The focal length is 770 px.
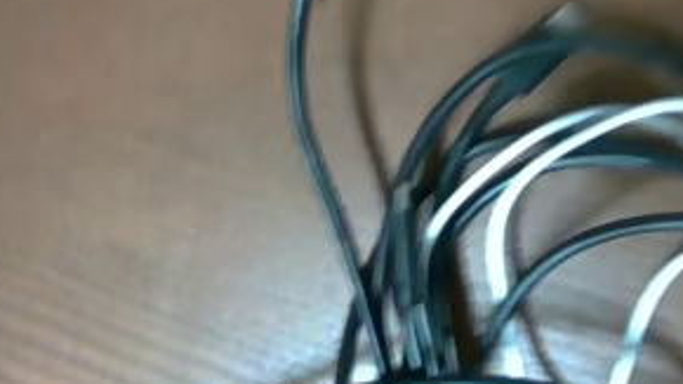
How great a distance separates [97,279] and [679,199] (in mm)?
182

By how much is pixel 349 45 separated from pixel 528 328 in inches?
3.83

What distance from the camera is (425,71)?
0.220 metres

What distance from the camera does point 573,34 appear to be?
204 mm

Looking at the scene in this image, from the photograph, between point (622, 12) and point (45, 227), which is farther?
point (45, 227)

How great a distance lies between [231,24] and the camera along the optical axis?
241mm

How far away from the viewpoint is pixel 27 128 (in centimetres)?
26.8

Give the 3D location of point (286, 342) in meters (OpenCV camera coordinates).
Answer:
(-0.015, 0.046, 0.240)

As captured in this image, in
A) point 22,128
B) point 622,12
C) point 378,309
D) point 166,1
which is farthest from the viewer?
point 22,128

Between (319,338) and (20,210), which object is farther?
(20,210)

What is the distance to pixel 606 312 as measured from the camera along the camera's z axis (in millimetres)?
205

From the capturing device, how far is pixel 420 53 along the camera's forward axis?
0.723ft

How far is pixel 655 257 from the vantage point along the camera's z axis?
19.9 centimetres

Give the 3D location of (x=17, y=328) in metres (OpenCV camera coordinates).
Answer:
(-0.104, 0.045, 0.274)

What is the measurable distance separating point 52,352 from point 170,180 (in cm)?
7.2

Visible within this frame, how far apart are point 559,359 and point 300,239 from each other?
0.278 ft

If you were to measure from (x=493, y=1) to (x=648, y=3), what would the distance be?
0.043 meters

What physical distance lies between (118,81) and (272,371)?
0.102 metres

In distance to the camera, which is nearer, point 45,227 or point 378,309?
point 378,309

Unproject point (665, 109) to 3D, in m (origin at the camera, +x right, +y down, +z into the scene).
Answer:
(0.085, -0.022, 0.190)

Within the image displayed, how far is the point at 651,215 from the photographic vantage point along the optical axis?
7.72 inches

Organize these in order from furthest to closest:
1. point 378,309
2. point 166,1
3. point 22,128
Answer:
point 22,128 → point 166,1 → point 378,309

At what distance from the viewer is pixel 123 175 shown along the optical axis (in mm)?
257
